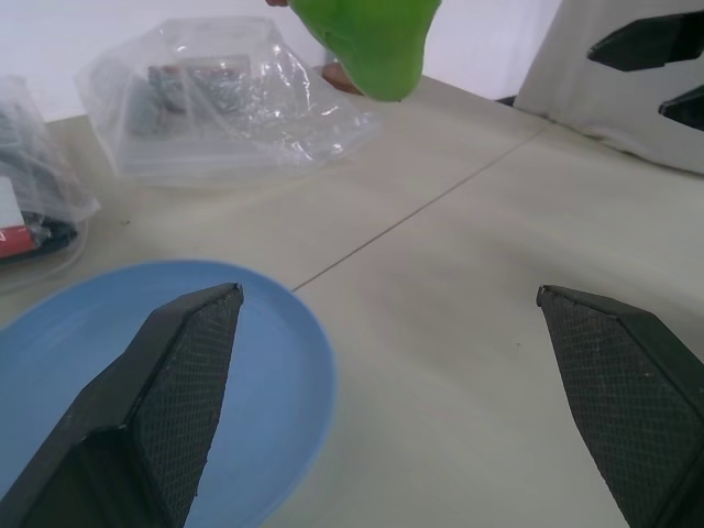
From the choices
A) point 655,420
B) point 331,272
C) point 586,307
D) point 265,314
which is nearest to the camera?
point 655,420

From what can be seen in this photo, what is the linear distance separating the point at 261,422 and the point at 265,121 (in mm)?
370

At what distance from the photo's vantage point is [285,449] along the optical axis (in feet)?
0.729

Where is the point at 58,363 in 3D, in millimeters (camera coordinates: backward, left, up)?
(-258, 177, -60)

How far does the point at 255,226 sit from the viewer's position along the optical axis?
397 mm

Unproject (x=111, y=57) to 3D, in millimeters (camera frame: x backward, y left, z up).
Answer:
(-535, 301, 258)

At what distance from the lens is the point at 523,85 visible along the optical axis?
730mm

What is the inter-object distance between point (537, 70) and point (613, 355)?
2.473 ft

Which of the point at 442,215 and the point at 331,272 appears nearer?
the point at 331,272

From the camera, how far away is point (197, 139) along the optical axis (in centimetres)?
45.1

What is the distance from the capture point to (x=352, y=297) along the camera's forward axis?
334mm

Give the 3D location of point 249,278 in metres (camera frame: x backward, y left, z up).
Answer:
(-0.301, 0.072, -0.010)

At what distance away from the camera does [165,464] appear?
0.063 m

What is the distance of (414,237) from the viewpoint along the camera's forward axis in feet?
1.344

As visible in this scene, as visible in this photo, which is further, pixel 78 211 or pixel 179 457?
pixel 78 211

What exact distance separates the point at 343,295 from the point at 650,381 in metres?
0.274

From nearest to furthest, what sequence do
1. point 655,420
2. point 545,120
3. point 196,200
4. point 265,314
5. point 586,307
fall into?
1. point 655,420
2. point 586,307
3. point 265,314
4. point 196,200
5. point 545,120

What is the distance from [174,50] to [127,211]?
0.803 feet

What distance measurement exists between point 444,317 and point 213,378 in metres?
0.265

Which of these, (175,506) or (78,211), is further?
(78,211)

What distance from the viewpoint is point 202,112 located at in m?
0.481

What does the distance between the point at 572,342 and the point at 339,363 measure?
0.672ft

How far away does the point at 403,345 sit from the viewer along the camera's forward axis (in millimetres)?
300
